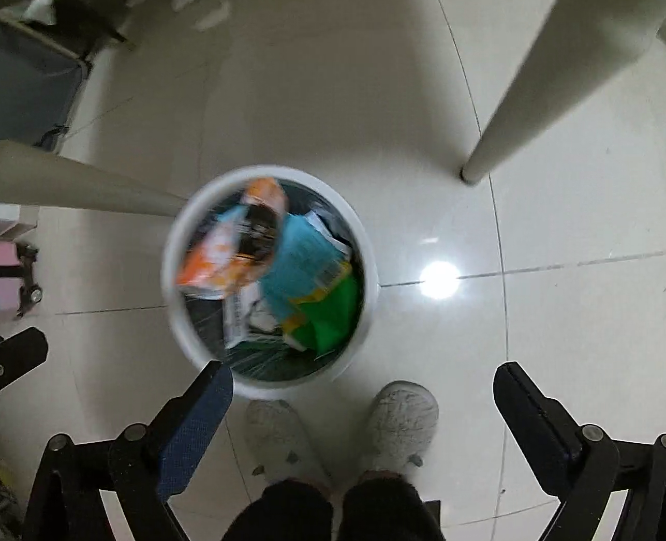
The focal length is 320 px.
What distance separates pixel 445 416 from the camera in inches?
19.61

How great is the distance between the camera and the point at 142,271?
59.3 cm

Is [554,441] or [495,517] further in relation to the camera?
[495,517]

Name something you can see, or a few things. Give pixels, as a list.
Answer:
- orange wrapper (226, 244)

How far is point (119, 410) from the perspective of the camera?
2.027ft

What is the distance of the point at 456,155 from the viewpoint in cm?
50.0

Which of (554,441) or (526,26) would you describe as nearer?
(554,441)

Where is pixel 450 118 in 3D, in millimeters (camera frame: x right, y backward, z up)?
(207, -501, 277)

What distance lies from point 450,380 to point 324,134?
1.593 feet

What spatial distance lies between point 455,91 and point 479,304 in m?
0.395

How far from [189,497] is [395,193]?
832mm

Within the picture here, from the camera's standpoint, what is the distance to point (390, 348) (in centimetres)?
51.5

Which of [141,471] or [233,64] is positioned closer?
[141,471]

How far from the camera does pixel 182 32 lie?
58.2 cm

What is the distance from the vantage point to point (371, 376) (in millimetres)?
520

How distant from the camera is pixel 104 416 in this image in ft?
2.065

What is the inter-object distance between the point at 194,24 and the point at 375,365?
2.918 ft

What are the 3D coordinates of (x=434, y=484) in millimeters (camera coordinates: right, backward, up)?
(190, -498, -420)
